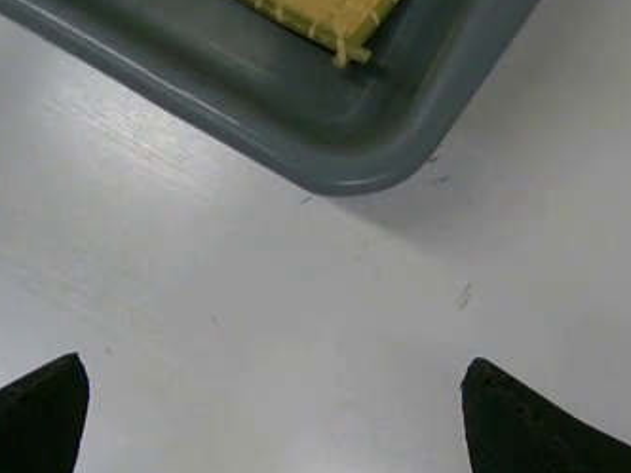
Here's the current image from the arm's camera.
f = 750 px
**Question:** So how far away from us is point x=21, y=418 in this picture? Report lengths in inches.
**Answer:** about 4.4 inches

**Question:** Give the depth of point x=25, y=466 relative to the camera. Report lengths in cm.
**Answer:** about 11.5 centimetres

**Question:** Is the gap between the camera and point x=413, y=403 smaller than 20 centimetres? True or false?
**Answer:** false

